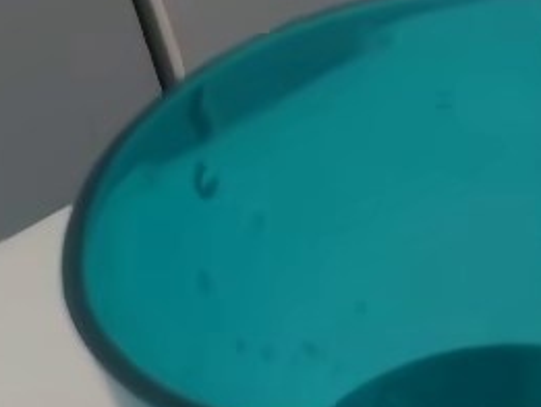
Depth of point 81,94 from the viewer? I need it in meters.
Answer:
Around 0.439 m
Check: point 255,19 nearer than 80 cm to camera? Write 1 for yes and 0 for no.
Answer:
1
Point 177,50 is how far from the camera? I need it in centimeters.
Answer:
Around 45.3 cm
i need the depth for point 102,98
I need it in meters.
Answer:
Around 0.443 m
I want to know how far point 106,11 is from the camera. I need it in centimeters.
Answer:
Around 43.3 cm
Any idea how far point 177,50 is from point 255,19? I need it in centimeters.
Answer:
Around 3.0 cm
